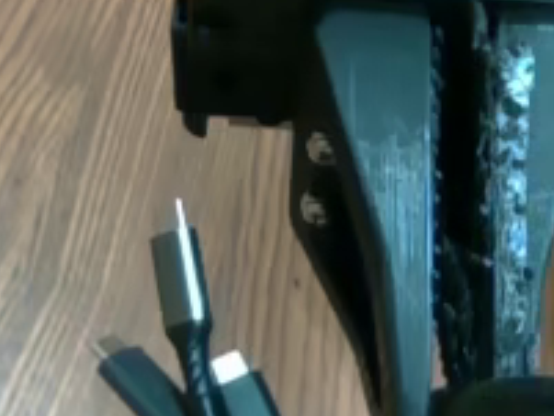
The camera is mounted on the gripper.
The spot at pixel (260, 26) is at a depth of 161 mm.
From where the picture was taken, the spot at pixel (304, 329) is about 440 mm away.
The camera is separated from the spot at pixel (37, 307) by 405 mm.
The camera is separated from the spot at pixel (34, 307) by 405 mm.
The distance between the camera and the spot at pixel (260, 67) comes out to 172 mm.
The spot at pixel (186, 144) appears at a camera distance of 472 mm.
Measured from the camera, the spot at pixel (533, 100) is 143 mm away.
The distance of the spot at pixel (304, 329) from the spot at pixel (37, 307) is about 127 mm.
